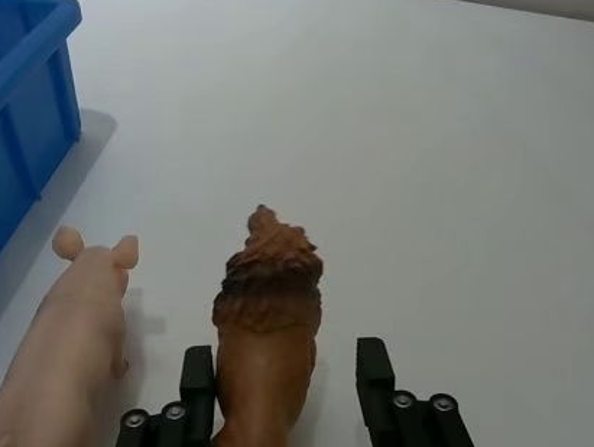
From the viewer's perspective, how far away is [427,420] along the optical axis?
0.147m

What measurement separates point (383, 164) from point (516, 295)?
3.78 inches

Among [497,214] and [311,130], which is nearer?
[497,214]

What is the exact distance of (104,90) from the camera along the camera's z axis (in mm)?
331

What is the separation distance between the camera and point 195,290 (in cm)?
23.7

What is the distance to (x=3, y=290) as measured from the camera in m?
0.227

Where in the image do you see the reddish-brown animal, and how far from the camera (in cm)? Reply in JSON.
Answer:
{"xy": [269, 305], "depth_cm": 15.8}

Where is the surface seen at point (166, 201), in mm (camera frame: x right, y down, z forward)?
(-63, -11, 272)

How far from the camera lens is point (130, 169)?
285 millimetres

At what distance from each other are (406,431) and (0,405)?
0.107 meters

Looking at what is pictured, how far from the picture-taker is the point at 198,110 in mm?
324

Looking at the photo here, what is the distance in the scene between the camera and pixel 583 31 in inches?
16.77

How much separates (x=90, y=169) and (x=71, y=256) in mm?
97

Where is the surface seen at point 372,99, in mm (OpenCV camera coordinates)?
(45, -75, 345)

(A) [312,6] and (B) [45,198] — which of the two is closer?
(B) [45,198]

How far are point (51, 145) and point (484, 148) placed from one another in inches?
9.02

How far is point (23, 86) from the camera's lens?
23.1 cm

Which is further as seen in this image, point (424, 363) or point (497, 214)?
point (497, 214)

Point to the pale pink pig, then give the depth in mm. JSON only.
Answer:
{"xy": [62, 376], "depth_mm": 154}
